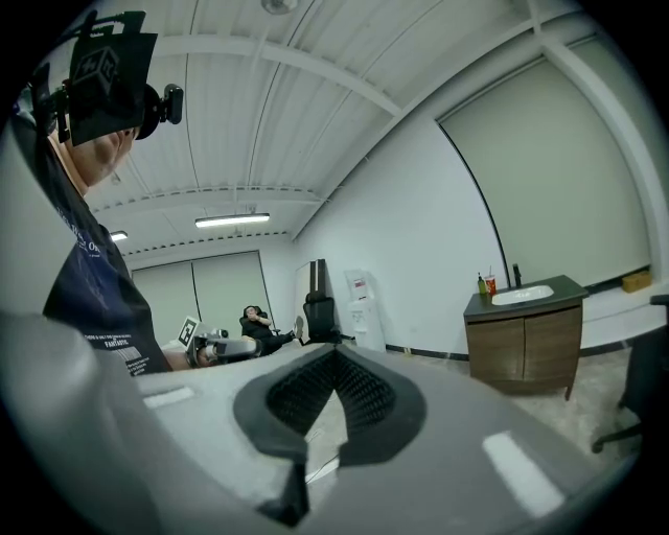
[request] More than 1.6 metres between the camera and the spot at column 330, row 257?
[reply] yes
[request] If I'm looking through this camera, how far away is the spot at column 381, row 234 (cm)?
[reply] 194.2
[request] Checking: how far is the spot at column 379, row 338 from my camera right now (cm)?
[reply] 205.0
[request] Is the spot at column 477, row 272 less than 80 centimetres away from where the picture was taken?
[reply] no
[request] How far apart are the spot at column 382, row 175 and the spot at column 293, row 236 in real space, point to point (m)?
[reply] 2.888
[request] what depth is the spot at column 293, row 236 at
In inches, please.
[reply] 159.6
